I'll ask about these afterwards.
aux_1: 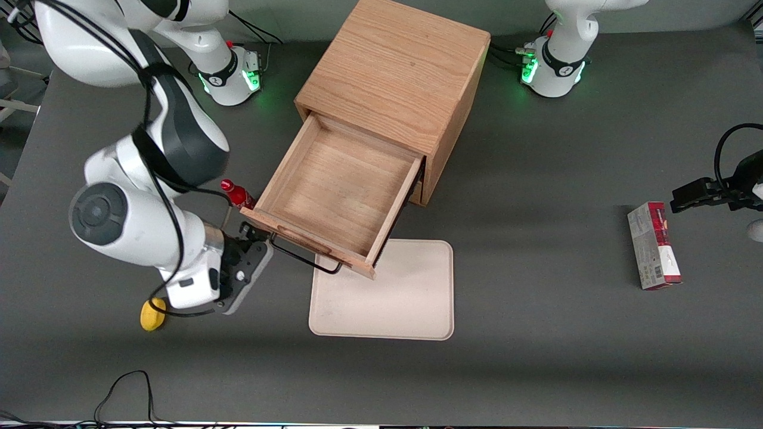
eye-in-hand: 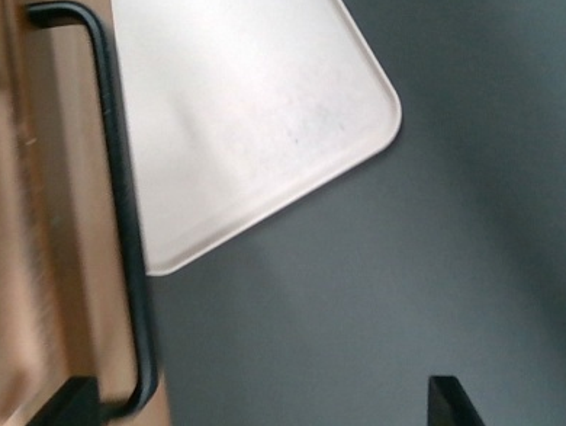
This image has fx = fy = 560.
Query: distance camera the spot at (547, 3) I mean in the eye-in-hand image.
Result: roughly 44.9cm
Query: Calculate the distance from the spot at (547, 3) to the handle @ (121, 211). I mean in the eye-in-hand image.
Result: roughly 40.9cm
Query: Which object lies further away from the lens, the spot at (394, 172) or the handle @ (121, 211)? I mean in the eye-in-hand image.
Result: the spot at (394, 172)
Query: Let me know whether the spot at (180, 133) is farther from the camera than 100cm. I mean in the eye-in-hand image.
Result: no
